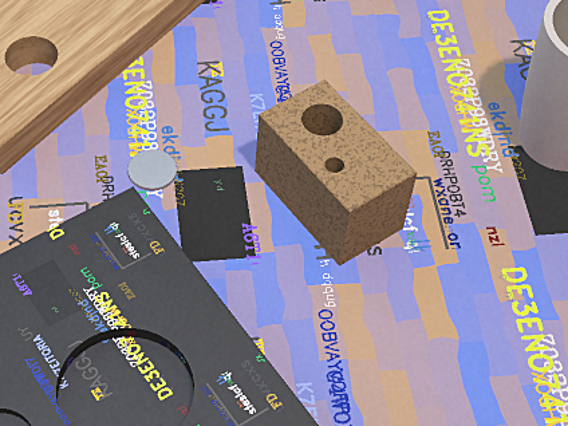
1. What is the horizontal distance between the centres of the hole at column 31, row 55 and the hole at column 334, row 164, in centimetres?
approximately 15 centimetres
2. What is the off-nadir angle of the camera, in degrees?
approximately 36°
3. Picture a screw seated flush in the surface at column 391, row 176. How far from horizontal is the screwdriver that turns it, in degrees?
approximately 89°
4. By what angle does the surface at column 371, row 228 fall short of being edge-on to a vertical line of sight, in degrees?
approximately 0°
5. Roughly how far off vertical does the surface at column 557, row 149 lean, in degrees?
approximately 7°
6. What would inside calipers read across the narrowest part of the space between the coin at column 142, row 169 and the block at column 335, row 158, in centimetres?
approximately 3 centimetres
